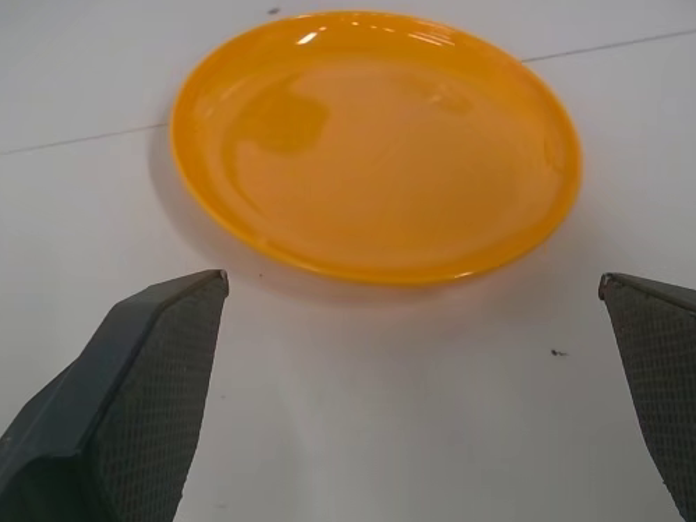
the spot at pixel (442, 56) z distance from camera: 32.5 cm
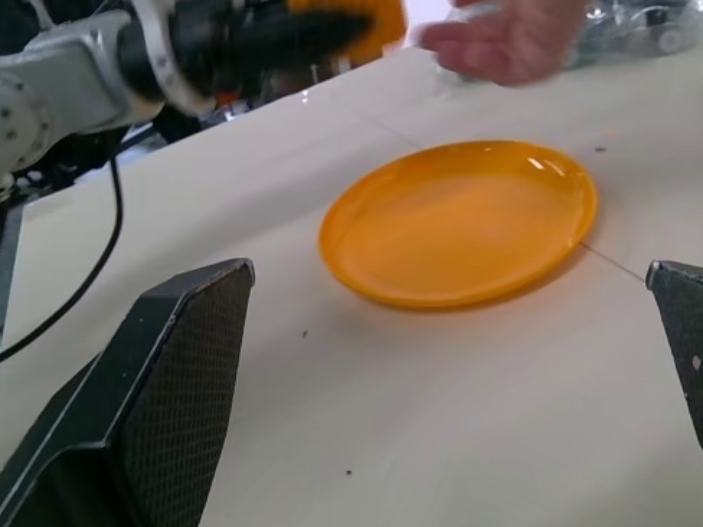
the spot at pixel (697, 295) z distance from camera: 8.5 cm
